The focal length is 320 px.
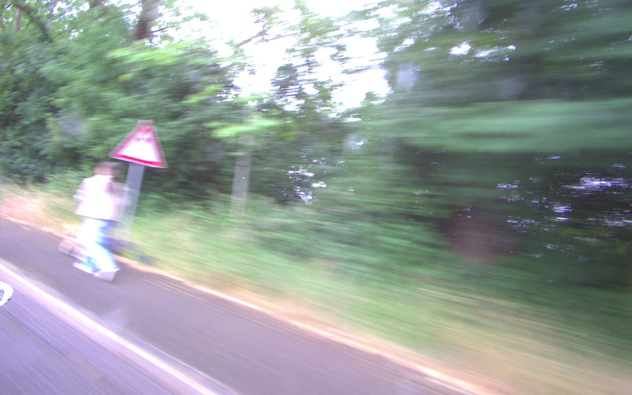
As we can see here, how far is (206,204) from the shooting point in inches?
369

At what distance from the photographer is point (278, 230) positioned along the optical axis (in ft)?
24.4

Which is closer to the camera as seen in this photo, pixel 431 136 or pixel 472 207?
pixel 431 136

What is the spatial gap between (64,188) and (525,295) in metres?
11.2

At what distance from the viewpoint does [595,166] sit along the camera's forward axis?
97.7 inches

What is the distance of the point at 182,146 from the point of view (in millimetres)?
8848

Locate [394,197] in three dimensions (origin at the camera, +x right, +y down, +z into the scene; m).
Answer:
(1.29, -0.14, 5.44)

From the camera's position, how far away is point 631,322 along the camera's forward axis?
3.60 meters

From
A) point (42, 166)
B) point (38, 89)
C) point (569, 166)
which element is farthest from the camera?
point (42, 166)

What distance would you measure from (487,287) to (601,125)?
2.38 metres

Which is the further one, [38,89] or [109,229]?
[38,89]

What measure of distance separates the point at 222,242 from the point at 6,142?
1319cm

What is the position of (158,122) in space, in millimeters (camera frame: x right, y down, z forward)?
(-4156, -2115, 8480)

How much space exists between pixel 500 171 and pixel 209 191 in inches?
309

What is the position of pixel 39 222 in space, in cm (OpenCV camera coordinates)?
(-657, 37, 767)

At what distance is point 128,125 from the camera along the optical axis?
315 inches

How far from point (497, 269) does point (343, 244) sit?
8.24 ft

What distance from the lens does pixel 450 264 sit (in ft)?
15.4

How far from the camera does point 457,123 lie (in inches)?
117

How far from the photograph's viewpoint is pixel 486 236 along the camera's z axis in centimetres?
487

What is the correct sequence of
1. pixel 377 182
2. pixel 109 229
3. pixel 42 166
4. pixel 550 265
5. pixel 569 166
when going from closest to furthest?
1. pixel 569 166
2. pixel 550 265
3. pixel 109 229
4. pixel 377 182
5. pixel 42 166

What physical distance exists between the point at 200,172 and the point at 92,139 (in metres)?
3.56

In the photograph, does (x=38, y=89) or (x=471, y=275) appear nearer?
(x=471, y=275)
